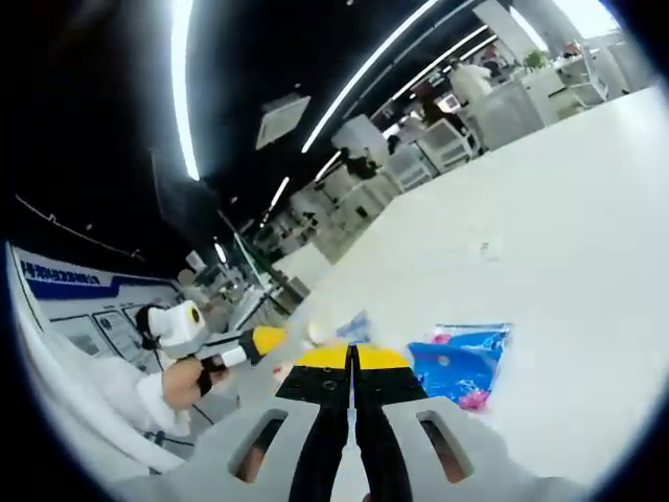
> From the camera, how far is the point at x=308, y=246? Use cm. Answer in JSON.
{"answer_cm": 242.9}
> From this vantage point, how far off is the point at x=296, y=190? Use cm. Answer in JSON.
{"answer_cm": 508.9}
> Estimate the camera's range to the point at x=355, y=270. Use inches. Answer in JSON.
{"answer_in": 30.0}
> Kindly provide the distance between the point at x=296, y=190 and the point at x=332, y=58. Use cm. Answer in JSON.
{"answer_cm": 318.9}
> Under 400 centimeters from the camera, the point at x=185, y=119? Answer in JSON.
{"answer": true}
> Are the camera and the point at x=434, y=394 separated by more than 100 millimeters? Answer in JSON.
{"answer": true}
